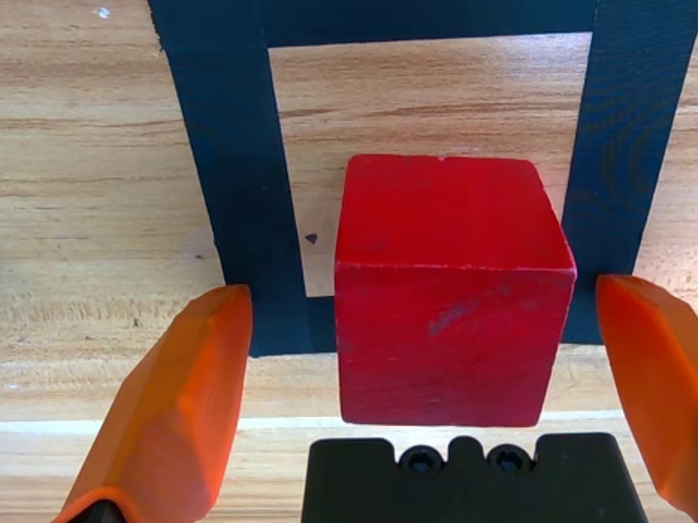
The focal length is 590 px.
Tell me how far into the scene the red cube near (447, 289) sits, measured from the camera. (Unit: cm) The camera is 9.4 cm from the red cube near (447, 289).
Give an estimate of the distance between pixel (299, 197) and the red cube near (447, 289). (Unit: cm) Somewhere around 5.2 cm.
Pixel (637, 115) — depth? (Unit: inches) Roughly 4.6 in.
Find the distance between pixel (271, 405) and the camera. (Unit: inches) The depth is 7.0 in.
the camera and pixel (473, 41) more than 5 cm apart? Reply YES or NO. YES.
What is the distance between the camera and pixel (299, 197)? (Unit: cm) 13.4 cm.
